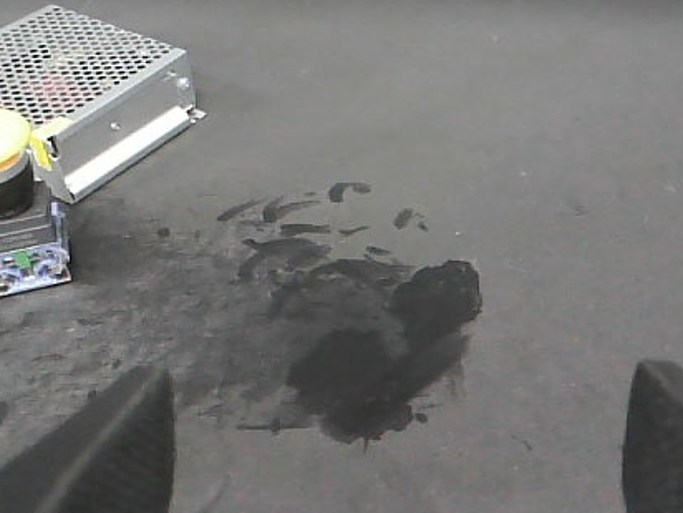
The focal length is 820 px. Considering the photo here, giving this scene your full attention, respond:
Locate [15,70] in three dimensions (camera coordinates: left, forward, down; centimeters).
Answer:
(17.2, 44.8, -9.9)

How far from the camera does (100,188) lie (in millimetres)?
432

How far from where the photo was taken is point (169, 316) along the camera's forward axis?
36.3cm

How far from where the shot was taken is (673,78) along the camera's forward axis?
486mm

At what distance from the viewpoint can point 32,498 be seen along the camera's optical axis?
0.085 meters

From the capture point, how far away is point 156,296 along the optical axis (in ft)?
1.221

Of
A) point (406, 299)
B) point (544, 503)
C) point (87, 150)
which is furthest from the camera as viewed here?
point (87, 150)

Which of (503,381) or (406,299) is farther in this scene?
(406,299)

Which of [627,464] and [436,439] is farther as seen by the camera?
[436,439]

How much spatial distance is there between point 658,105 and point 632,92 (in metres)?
0.019

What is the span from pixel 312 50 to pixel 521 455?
12.64 inches

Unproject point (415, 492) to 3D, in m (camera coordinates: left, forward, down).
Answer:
(-0.026, 0.293, 0.083)

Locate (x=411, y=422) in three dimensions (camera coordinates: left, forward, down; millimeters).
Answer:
(-27, 315, 63)

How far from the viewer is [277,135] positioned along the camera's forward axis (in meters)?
0.461

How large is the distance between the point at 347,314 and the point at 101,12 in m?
0.343

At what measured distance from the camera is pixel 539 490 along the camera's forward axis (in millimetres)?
291

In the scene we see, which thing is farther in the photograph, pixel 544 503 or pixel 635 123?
pixel 635 123

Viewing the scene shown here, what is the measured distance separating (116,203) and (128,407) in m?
0.334

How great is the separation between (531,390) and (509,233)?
0.094 meters

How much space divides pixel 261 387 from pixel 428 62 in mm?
268

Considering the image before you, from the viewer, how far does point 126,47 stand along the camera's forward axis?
46.1 cm

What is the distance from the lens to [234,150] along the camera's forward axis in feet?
1.482

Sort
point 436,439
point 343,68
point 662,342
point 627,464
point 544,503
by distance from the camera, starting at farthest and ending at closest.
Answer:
1. point 343,68
2. point 662,342
3. point 436,439
4. point 544,503
5. point 627,464
